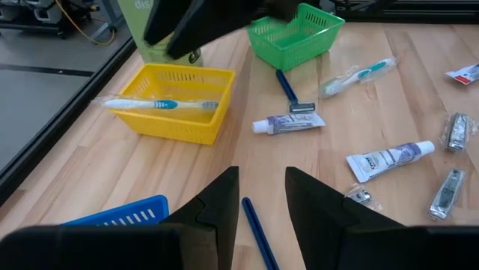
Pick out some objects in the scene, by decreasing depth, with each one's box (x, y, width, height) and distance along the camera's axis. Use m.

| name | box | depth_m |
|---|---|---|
| wrapped toothbrush | [319, 57, 79, 41] | 0.413 |
| yellow plastic basket | [112, 64, 123, 81] | 0.400 |
| toothpaste tube | [252, 112, 74, 23] | 0.329 |
| wrapped toothbrush | [93, 96, 126, 15] | 0.315 |
| wrapped silver razor head | [446, 112, 23, 40] | 0.304 |
| toothpaste tube | [347, 141, 88, 42] | 0.289 |
| wrapped silver razor head | [429, 168, 37, 52] | 0.257 |
| blue plastic basket | [65, 195, 104, 31] | 0.234 |

